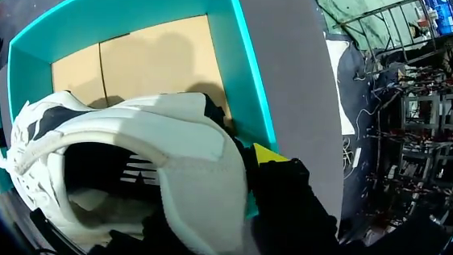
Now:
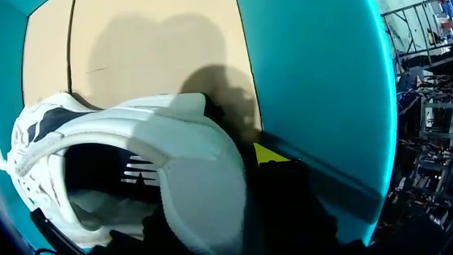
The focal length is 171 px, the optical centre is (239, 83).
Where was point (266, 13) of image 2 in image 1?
[232, 83]
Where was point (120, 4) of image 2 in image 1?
[142, 66]
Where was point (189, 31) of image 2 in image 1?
[190, 85]
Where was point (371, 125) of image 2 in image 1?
[265, 141]
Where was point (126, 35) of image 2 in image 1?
[151, 88]
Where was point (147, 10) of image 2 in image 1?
[162, 71]
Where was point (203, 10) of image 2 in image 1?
[197, 70]
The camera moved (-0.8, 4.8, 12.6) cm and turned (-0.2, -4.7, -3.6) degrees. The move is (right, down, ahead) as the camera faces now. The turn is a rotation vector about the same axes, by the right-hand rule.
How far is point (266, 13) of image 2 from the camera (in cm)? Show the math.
Match in image 1: (232, 83)
Lens distortion: too large to triangulate
Depth ≈ 11.2 cm
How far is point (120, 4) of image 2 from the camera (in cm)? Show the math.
Match in image 1: (142, 66)
Lens distortion: too large to triangulate
Depth ≈ 14.0 cm
